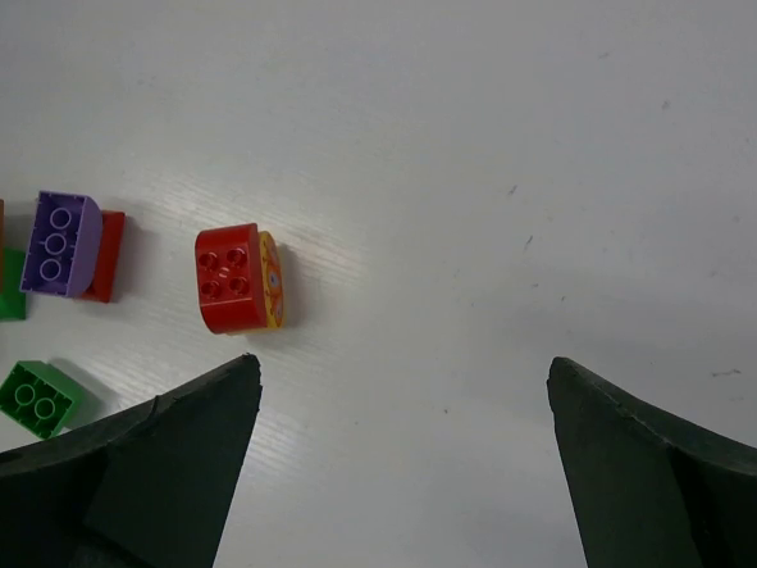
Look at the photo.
Trimming one side off the image so that the green lego @ (41, 398) stays in, which side goes, the left or right?
(A) left
(B) right
(B)
In a top-to-bottom list of what's in the photo, would the purple lego @ (64, 246) be placed ahead of the green lego @ (41, 398)?
(A) no
(B) yes
(B)
Could the gripper sweep through the whole right half of the photo and hit the green lego @ (41, 398)?
(A) no
(B) yes
(A)
Scanning upward from the bottom edge of the image, which of the green lego @ (41, 398) or the purple lego @ (64, 246) do you hit first?
(A) the purple lego
(B) the green lego
(B)
